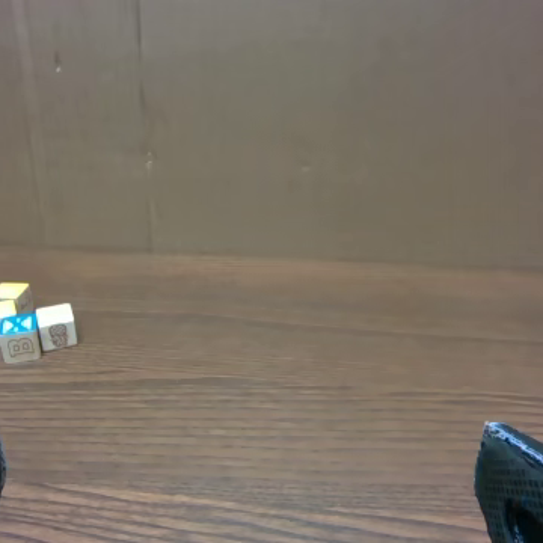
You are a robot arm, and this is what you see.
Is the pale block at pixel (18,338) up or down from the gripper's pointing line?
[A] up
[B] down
B
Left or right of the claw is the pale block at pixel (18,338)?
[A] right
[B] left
B
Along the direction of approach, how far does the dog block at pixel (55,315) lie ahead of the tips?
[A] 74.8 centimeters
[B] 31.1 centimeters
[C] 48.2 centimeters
B
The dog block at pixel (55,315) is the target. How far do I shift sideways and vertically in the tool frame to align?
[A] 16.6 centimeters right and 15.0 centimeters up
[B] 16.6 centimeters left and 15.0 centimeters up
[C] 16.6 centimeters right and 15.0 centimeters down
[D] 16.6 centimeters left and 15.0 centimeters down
D
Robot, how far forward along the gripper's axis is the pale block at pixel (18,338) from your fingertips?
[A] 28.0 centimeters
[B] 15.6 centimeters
A
